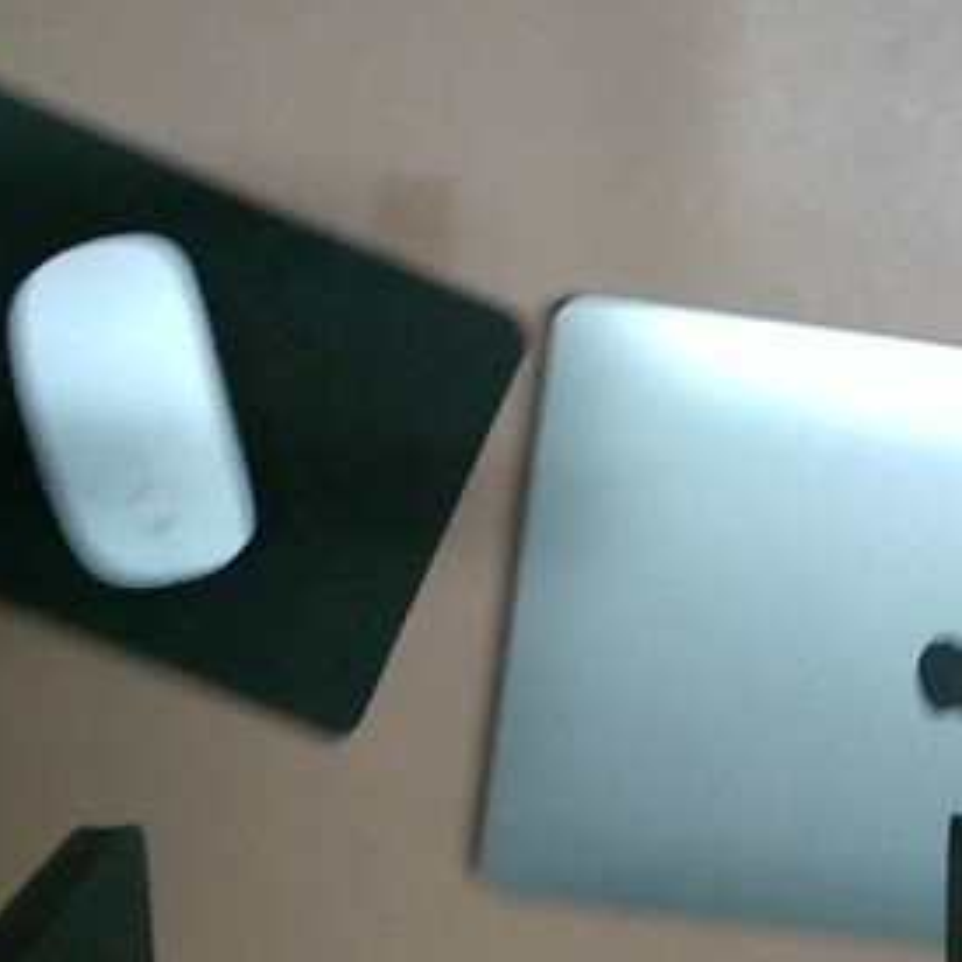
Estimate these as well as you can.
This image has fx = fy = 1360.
Seen through the front of a slide of this image, which side holds the laptop seen at (953,620), right or left? Return JSON.
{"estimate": "right"}
To lose sight of the white mouse seen at (131,407) as quickly as possible by panning, which way should the camera go, left or right? Return JSON.
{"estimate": "right"}
To look directly at the laptop seen at (953,620), should a person sharing the camera's viewpoint turn left or right? Return JSON.
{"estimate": "right"}
Which side of the white mouse seen at (131,407) needs a block so the black mousepad seen at (351,498) can't slide sideways into it, right or left, from the camera's view? Return JSON.
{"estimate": "right"}
